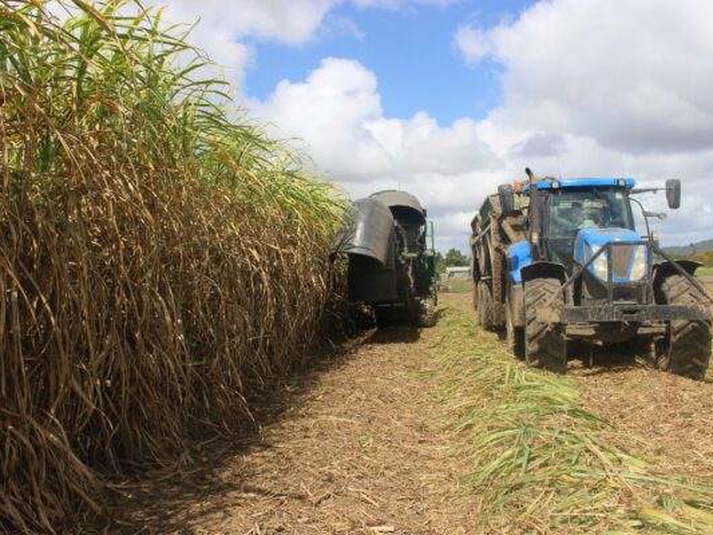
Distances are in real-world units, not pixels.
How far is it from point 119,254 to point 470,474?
2202 millimetres

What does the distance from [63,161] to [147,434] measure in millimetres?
1572

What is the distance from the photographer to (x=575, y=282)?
698cm

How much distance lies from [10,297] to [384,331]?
781 centimetres

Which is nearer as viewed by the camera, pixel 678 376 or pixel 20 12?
pixel 20 12

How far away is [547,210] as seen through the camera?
7.57 m

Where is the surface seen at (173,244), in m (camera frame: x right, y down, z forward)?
(-1.08, -0.14, 3.87)

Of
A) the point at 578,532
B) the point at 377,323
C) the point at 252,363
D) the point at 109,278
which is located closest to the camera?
the point at 578,532

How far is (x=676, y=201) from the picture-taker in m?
7.00

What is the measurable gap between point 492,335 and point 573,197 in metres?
2.86

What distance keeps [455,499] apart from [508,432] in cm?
87

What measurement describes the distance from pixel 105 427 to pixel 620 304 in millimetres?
4714

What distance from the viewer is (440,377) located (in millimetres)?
6447

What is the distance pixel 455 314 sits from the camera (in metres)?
13.3

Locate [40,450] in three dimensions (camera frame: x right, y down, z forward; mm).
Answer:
(-1375, 795, 2862)

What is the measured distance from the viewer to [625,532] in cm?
269

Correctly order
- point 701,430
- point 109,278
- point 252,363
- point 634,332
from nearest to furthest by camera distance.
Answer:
point 109,278, point 701,430, point 252,363, point 634,332

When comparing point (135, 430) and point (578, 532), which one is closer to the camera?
point (578, 532)

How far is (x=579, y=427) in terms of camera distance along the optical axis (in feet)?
14.0

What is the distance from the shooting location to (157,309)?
11.7 feet

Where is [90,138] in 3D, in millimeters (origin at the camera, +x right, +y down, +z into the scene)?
(-1339, -649, 3309)

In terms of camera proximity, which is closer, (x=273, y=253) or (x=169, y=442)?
(x=169, y=442)

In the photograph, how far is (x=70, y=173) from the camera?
3141 millimetres
